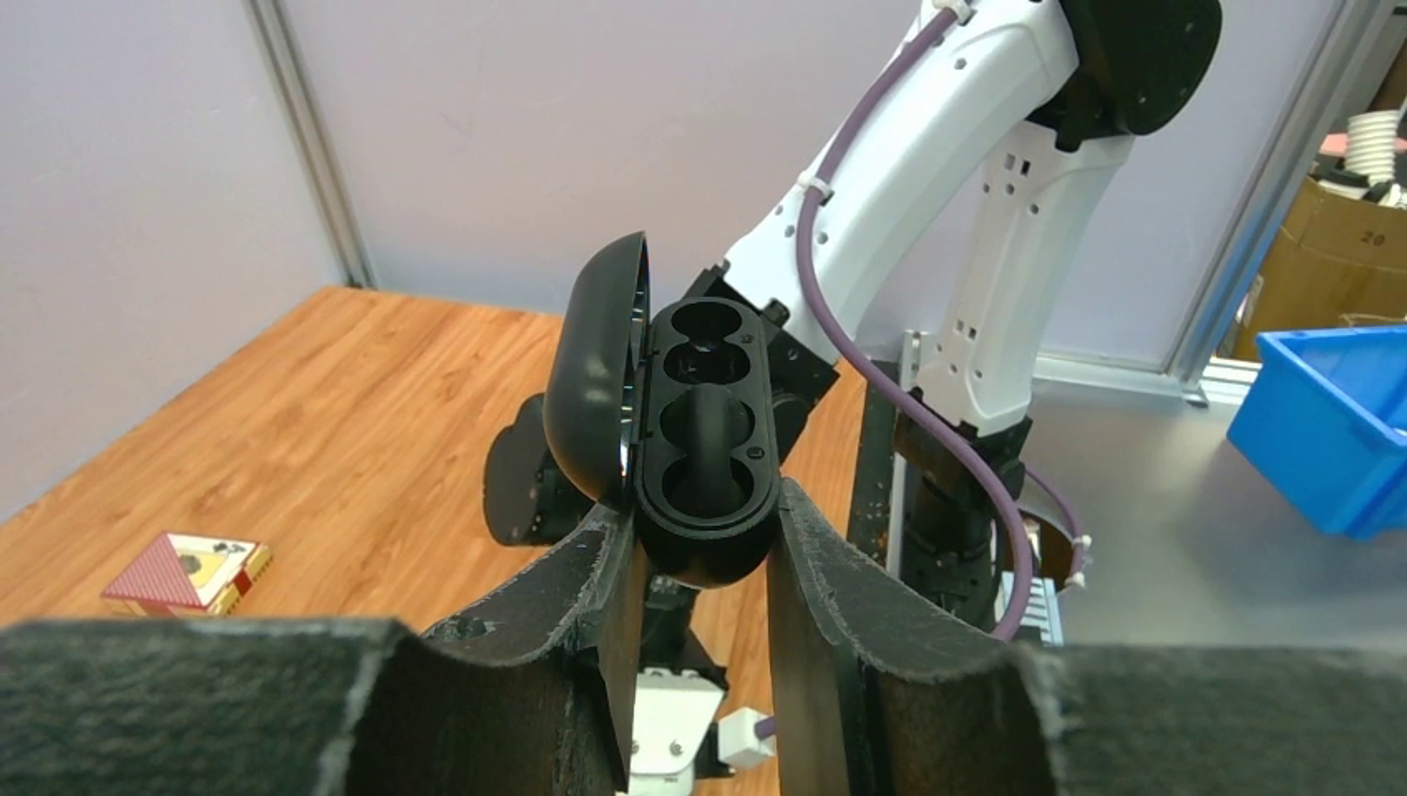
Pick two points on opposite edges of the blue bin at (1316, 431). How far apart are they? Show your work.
Physical size: about 17.2 cm
Edge pixels: (1317, 332), (1317, 528)
Size in the image = 528 - 332 = 196 px
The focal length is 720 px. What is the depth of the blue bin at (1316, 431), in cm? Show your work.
Depth = focal length * physical size / size in the image = 720 * 17.2 / 196 = 63.2 cm
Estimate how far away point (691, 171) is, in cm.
78.8
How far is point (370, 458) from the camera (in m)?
0.675
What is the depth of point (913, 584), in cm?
55.0
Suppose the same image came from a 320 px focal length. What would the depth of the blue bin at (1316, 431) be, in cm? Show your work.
Depth = focal length * physical size / size in the image = 320 * 17.2 / 196 = 28.1 cm
